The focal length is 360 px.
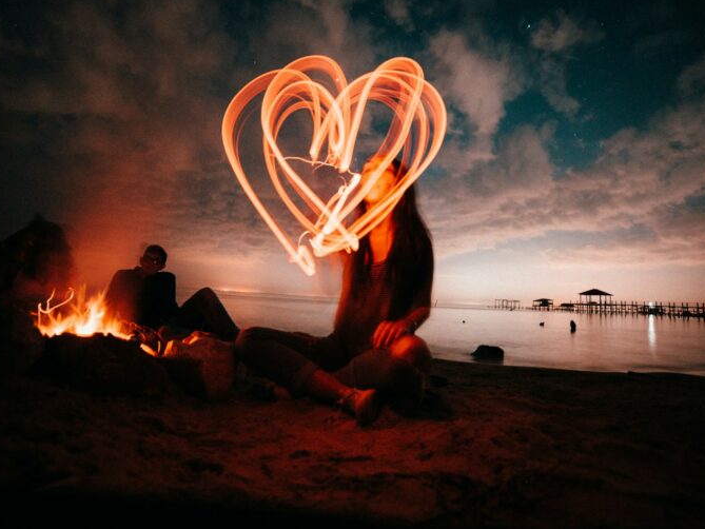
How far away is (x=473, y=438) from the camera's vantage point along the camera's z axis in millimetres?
2420

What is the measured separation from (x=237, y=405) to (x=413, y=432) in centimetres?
161

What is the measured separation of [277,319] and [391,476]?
27623mm

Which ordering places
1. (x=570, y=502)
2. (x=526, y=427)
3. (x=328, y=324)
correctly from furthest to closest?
(x=328, y=324)
(x=526, y=427)
(x=570, y=502)

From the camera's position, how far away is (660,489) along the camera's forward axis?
1743 mm

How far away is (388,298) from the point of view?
3437 mm

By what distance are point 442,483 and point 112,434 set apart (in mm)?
1830

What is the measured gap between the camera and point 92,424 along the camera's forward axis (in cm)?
210

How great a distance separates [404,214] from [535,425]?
2.19 meters

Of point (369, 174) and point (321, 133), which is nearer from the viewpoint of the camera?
point (369, 174)

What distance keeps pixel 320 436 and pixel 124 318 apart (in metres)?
3.96

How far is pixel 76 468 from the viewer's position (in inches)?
60.1

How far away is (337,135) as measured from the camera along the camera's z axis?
4.35 meters

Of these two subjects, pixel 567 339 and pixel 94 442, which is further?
pixel 567 339

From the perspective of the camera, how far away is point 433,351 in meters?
13.2

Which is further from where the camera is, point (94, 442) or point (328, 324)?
point (328, 324)

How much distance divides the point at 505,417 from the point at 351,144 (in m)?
3.17

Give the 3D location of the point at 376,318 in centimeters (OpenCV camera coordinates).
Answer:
(24, 52, 344)

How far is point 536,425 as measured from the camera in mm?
2759

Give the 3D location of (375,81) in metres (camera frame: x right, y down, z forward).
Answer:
(0.29, -2.31, 4.48)

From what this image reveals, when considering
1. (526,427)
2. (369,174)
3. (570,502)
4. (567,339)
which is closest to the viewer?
(570,502)

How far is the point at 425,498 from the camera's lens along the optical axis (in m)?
1.67

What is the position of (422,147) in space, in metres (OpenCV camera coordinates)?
(0.80, -1.35, 4.07)
